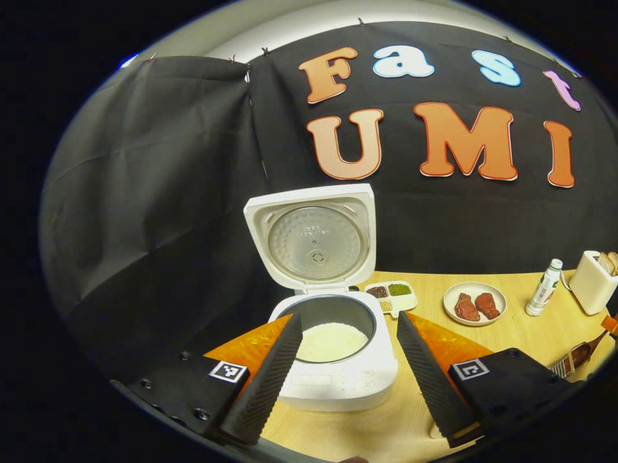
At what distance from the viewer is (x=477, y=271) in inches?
23.05

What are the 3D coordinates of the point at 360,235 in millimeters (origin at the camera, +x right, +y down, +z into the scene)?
(96, 9, 374)

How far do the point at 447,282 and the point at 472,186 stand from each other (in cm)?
39.4

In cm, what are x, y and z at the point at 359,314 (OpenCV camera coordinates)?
(10.3, 20.6, 40.1)

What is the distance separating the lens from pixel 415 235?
705mm

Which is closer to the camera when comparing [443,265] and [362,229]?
[362,229]

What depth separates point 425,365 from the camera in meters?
0.071

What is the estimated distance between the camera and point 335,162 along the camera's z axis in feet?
2.651

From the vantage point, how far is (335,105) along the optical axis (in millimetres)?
702

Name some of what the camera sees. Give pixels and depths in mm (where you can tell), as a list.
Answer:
- toaster [595, 281]
- small sectioned dish [392, 295]: 555 mm
- bottle [544, 287]
- rice cooker [336, 350]: 376 mm

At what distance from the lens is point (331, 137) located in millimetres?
774

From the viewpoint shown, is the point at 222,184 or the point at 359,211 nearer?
the point at 359,211

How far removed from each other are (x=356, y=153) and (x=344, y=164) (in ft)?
0.238

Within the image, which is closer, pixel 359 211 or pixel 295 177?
pixel 359 211

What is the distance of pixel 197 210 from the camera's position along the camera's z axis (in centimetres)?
71.1

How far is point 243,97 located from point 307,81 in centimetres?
38.8

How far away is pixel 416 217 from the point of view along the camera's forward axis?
0.679 m

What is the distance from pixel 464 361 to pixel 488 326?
0.496m
